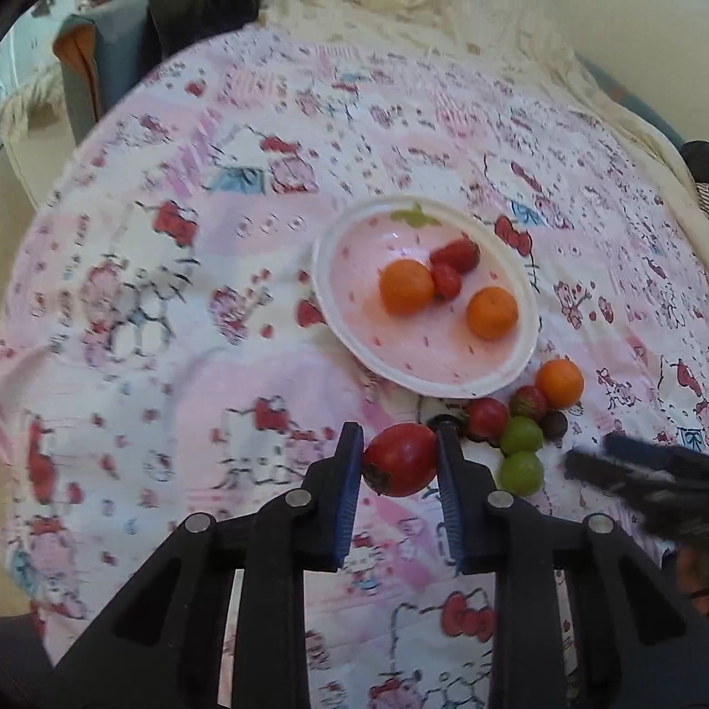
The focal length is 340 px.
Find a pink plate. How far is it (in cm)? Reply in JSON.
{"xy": [340, 305], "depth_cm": 24.3}
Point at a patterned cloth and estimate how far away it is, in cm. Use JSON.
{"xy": [188, 338], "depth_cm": 19.6}
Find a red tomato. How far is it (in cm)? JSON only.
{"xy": [398, 460], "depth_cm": 11.2}
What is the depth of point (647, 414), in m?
0.284
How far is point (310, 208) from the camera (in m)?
0.262
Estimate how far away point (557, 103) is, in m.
0.713
